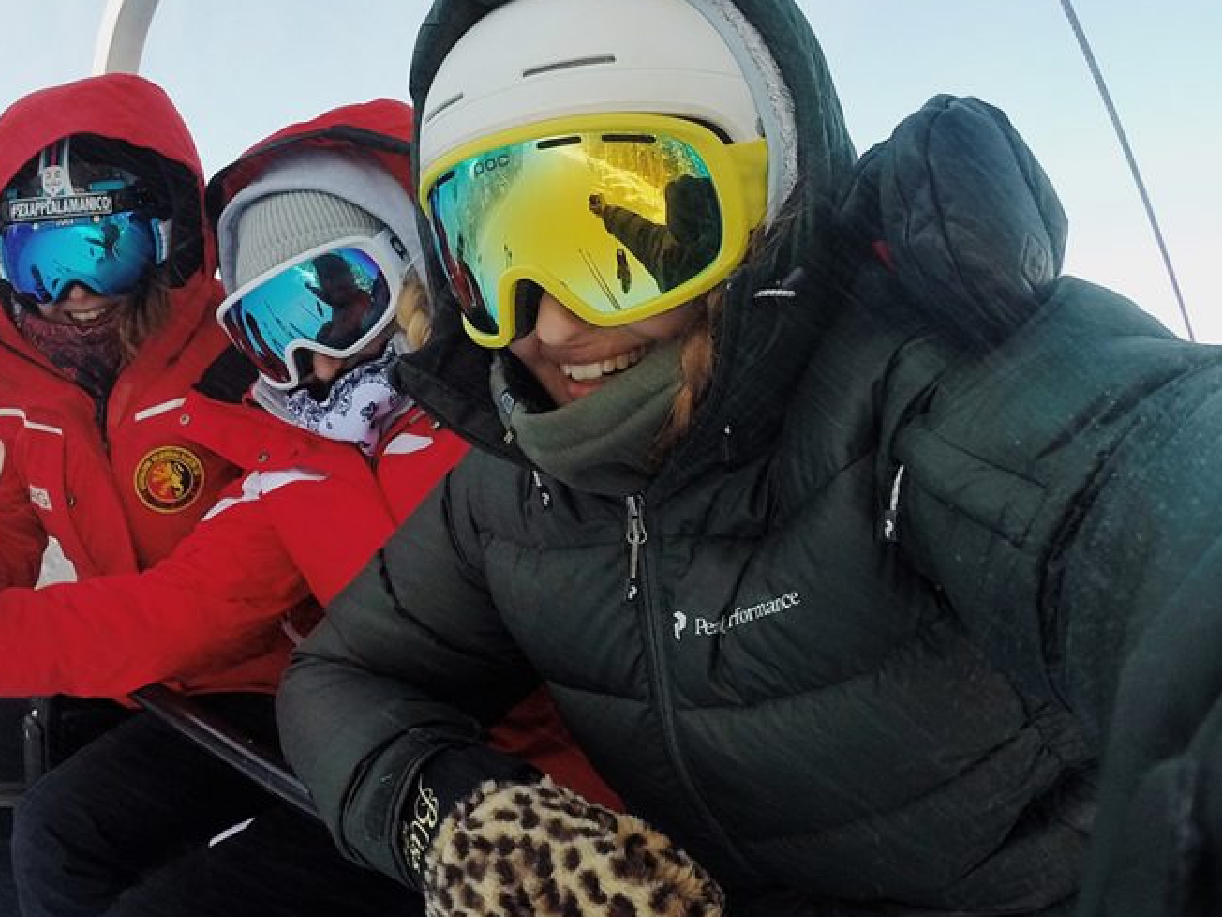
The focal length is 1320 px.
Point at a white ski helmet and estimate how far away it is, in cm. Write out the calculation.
Pixel: (611, 70)
Endpoints: (435, 70), (778, 74)
Span in pixels = sqrt((778 - 435)**2 + (74 - 70)**2) = 343 px
True span ~ 24.4 cm
Distance = focal length * true span / span in pixels = 1320 * 24.4 / 343 = 93.9 cm
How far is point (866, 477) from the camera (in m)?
0.819
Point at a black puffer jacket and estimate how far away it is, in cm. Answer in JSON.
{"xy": [750, 586], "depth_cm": 87.1}
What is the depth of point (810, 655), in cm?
84.6
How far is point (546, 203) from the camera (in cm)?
93.9
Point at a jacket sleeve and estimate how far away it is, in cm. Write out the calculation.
Pixel: (402, 676)
Endpoints: (334, 837), (488, 458)
Span in pixels = sqrt((488 - 334)**2 + (837 - 458)**2) = 409 px
True span ~ 33.9 cm
Distance = focal length * true span / span in pixels = 1320 * 33.9 / 409 = 109.4 cm
